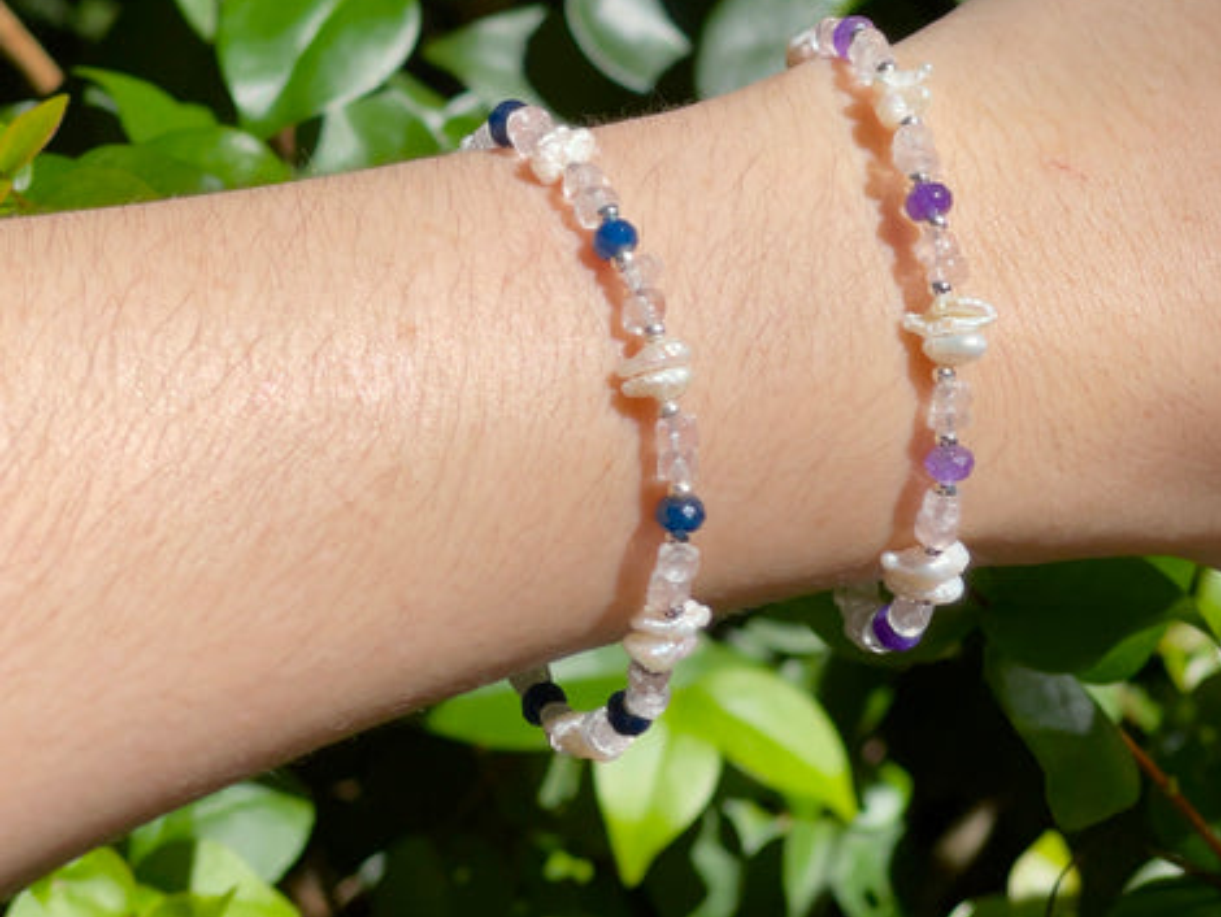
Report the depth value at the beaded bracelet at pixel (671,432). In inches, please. 11.1
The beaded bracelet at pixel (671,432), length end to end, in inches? 2.5
